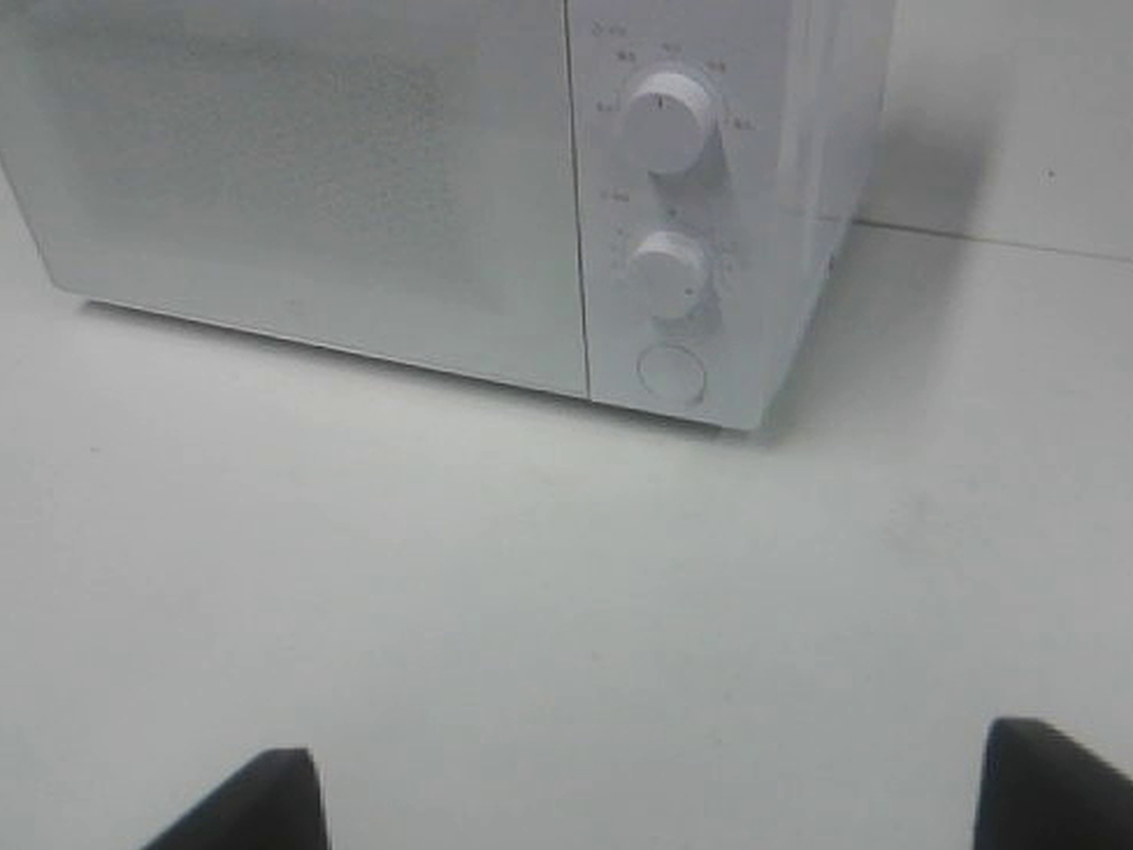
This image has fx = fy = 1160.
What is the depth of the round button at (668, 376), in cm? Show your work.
True size: about 3.3 cm
Edge pixels: (641, 376), (704, 376)
Apparent size = 704 - 641 = 63 px
Distance from the camera = focal length * true size / apparent size = 1160 * 3.3 / 63 = 60.8 cm
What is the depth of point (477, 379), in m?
0.64
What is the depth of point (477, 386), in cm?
63.3
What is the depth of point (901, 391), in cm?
63.7
